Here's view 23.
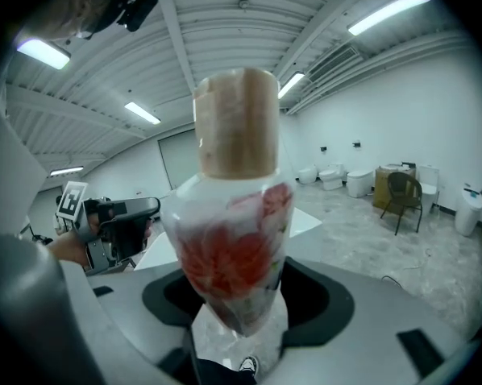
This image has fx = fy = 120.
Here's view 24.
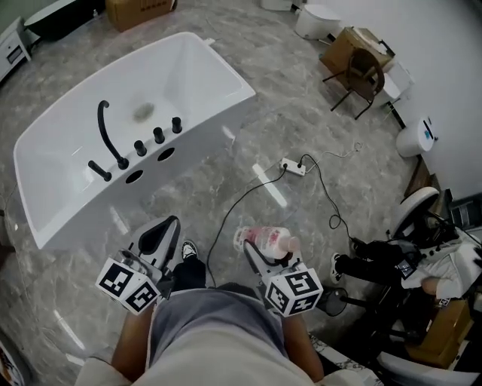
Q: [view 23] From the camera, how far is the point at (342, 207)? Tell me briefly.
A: Around 1.90 meters.
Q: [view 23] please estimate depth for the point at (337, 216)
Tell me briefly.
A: Close to 1.72 meters.
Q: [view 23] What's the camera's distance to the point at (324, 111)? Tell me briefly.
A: Estimated at 2.83 meters.
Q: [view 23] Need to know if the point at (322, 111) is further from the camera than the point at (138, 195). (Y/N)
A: N
